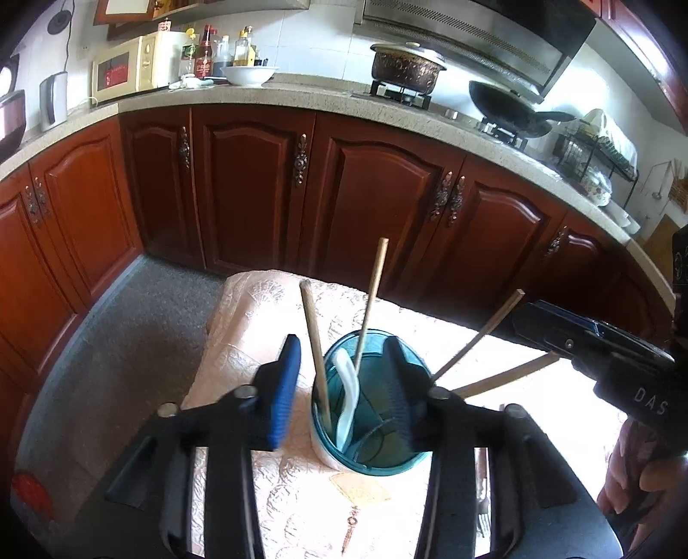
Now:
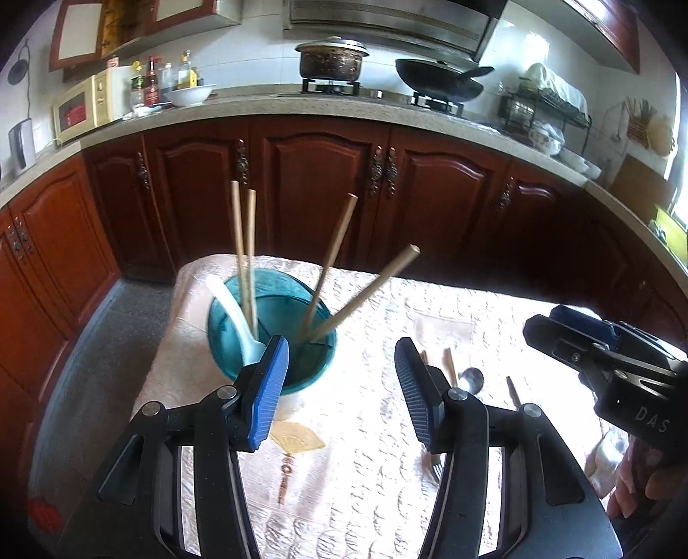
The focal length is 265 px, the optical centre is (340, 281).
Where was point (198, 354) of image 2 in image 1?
hidden
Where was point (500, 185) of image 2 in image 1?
[553, 231]
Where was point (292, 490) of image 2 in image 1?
[356, 541]
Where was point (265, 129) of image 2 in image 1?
[333, 129]
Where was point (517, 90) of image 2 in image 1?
[575, 132]
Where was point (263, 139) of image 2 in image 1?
[329, 140]
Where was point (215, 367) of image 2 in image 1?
hidden
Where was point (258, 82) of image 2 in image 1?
[319, 74]
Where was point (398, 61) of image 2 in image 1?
[472, 83]
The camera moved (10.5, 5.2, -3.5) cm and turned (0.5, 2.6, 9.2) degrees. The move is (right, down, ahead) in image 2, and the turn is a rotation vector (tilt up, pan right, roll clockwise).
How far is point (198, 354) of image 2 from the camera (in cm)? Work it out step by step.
Match in image 1: hidden, so can't triangulate
Estimated depth ≈ 31.6 cm
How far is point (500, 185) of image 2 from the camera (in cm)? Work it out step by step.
Match in image 1: (553, 231)
Lens distortion: too large to triangulate
Estimated depth ≈ 70.5 cm
